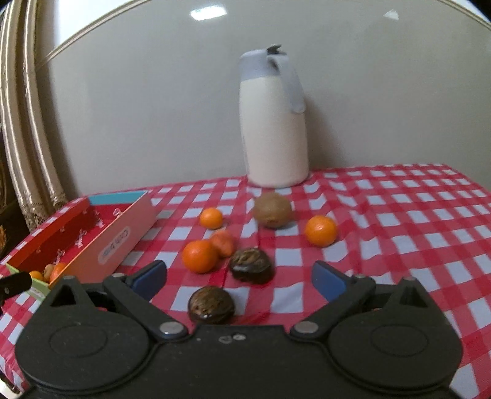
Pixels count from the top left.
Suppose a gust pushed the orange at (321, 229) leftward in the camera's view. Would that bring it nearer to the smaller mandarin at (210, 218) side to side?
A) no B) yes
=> B
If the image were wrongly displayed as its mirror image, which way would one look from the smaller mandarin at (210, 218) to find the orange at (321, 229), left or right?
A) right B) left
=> B
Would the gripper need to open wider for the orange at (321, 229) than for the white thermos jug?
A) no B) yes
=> A
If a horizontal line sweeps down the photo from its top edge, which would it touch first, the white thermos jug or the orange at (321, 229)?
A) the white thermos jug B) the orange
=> A
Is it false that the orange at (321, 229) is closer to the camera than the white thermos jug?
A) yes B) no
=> B
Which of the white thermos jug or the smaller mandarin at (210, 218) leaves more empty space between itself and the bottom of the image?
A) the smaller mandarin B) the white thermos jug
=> B
